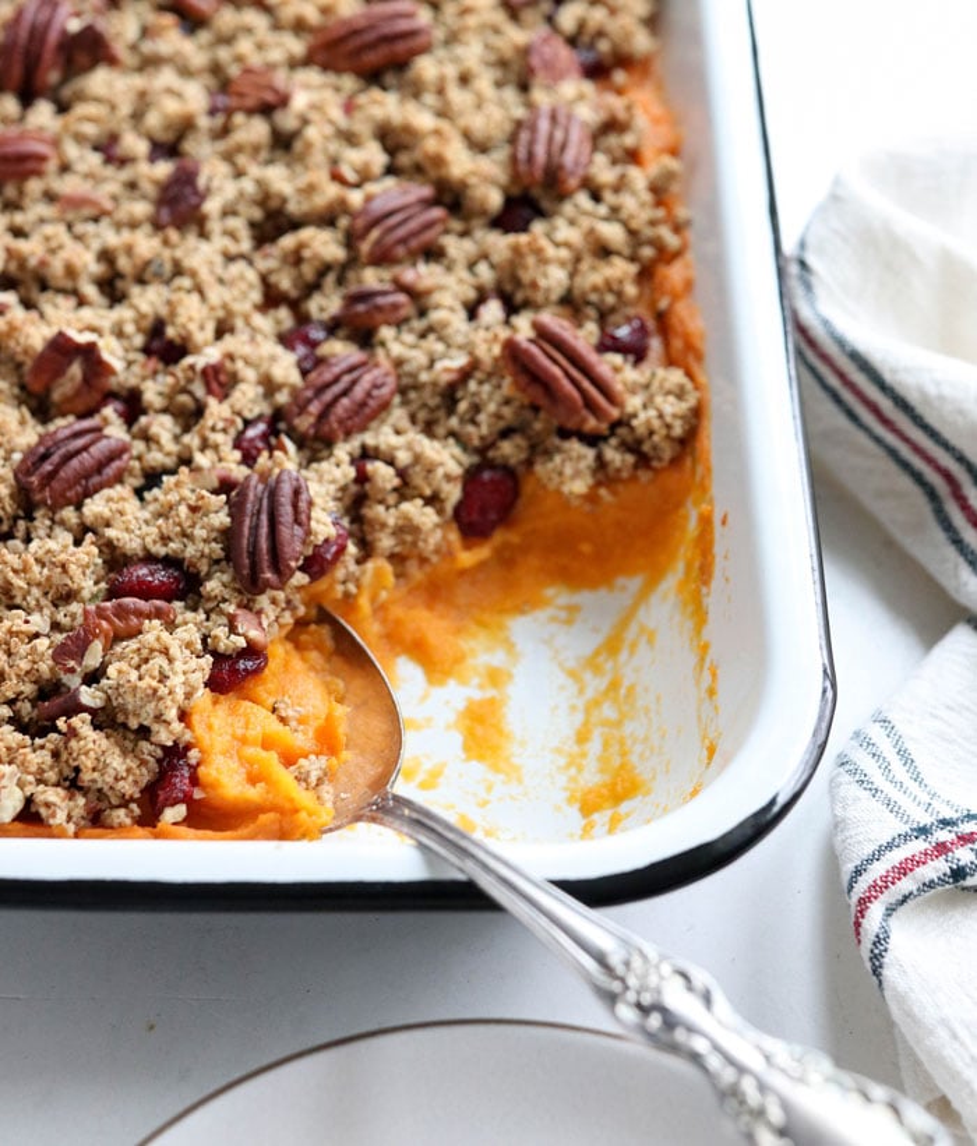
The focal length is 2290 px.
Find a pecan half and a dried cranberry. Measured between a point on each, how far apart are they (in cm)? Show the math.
Pecan half: at (268, 529), depth ≈ 48.9 cm
Dried cranberry: at (150, 581), depth ≈ 48.6 cm
Gap in the image plane ≈ 2.7 cm
Depth gap = 48.9 − 48.6 = 0.3 cm
Total distance = √(gap in the image plane² + depth gap²) = √(2.7² + 0.3²) = 2.7 cm
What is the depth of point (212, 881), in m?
0.43
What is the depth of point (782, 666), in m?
0.46
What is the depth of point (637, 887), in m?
0.43
